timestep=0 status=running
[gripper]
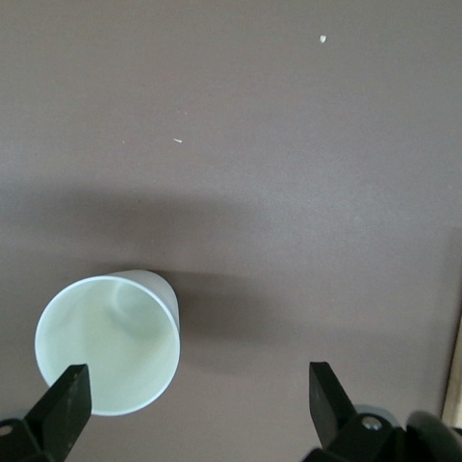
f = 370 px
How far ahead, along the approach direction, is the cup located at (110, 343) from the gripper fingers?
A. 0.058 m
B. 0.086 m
B
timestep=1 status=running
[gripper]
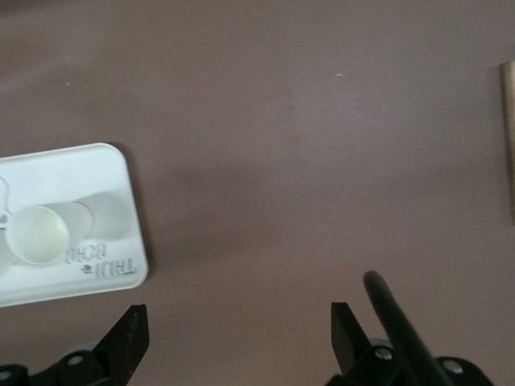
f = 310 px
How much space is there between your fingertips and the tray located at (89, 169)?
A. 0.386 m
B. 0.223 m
A
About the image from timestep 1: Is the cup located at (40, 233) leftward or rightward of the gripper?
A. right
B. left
B
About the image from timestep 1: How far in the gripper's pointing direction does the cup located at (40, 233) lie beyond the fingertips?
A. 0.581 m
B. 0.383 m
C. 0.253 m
C
